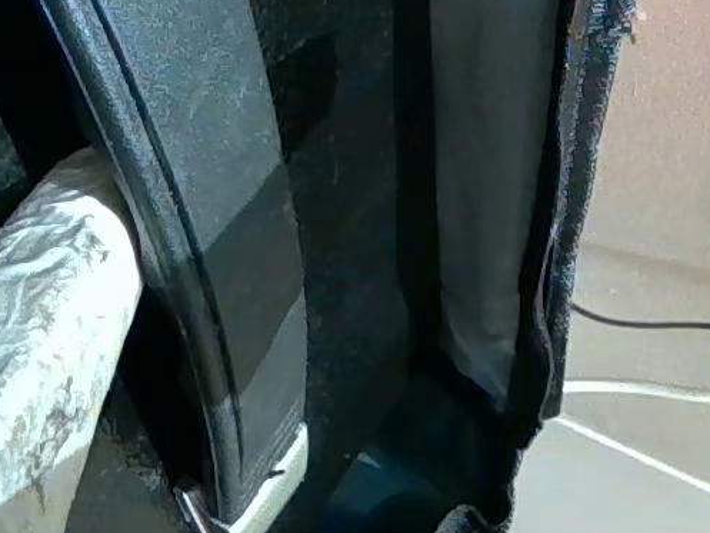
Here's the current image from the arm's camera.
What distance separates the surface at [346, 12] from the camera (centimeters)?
18.7 cm.
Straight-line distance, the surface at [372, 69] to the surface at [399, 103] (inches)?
0.8 in.
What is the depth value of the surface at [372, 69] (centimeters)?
20.4 cm.
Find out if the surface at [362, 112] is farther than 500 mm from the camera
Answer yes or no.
No.
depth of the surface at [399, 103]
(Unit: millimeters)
223 mm.
